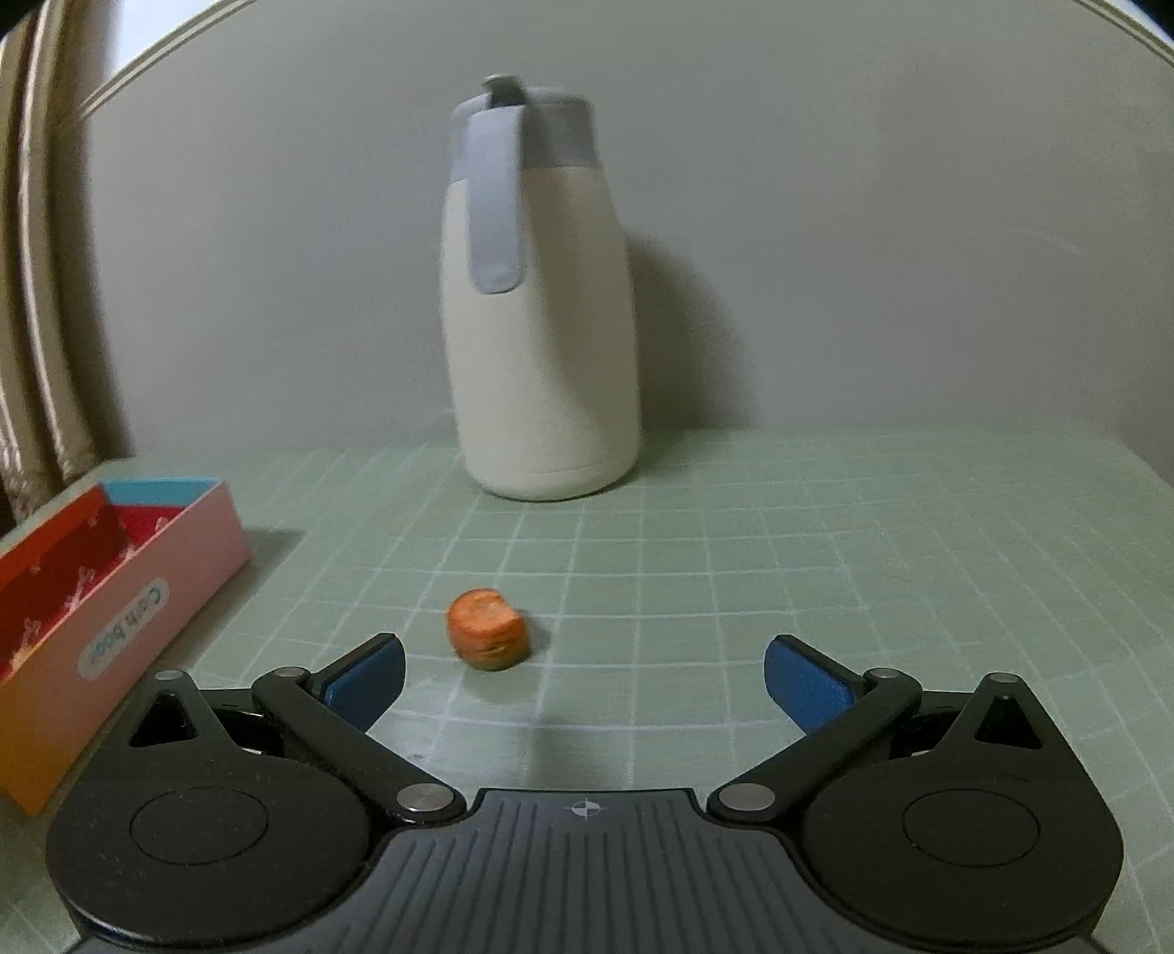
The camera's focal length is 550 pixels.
(1) Picture a shutter sliding down over the image from the top. Which gets covered first: the white jug or the orange chunk? Format: JSON
Solution: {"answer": "the white jug"}
(2) Is it a mistake to try to cover the white jug with a cloth cut exactly to the outline of the orange chunk? Format: JSON
Solution: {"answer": "yes"}
(3) Calling sorted(objects, key=lambda o: o.y) on pixel coordinates with y pointing down, which is last, the white jug or the orange chunk? Format: JSON
Solution: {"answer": "the orange chunk"}
(4) If you rescaled a life-size picture of the white jug to the real size of the orange chunk, would it get bigger? Format: JSON
Solution: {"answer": "no"}
